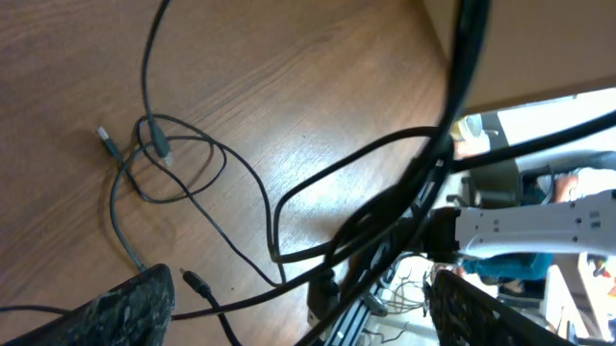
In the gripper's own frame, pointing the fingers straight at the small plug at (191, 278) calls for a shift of 13.0 centimeters to the left and 18.4 centimeters down.
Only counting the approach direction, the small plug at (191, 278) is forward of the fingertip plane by 18.7 centimeters.
